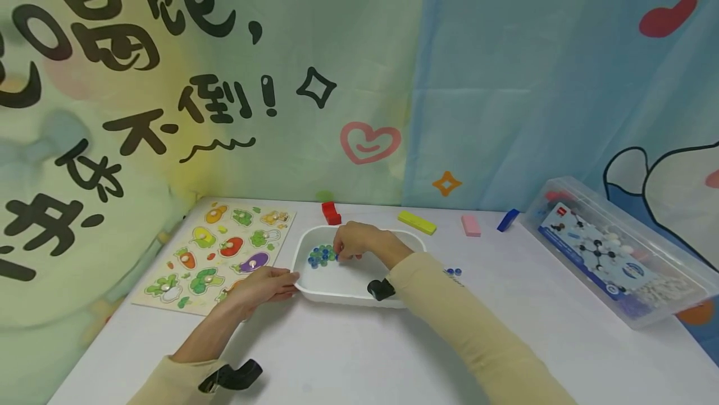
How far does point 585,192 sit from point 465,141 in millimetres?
247

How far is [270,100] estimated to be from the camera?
19.61 inches

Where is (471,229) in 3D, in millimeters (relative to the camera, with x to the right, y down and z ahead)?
(280, 67, 636)

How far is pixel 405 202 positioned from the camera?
69.2cm

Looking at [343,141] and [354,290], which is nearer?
[354,290]

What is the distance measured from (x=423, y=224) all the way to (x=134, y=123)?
593 mm

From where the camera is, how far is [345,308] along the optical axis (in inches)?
19.52

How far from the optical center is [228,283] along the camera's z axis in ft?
1.72

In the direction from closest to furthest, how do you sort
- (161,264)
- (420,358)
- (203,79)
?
(420,358)
(203,79)
(161,264)

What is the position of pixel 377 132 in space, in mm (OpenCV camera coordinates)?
(53, -152, 542)

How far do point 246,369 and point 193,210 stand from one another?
0.45m

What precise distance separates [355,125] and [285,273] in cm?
32.8

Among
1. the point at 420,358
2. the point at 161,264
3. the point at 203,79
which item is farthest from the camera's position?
the point at 161,264

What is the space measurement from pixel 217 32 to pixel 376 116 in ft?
0.97

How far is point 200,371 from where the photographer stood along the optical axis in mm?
335

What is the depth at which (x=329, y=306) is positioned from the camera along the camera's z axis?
0.50 m

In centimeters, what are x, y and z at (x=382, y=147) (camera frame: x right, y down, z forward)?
(6.8, -12.6, 57.1)

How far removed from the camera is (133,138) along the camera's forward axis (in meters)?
0.47

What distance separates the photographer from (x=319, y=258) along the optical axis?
568 millimetres

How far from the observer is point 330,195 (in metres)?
0.70

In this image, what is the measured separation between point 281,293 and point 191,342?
0.546 ft

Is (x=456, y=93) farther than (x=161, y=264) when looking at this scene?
No
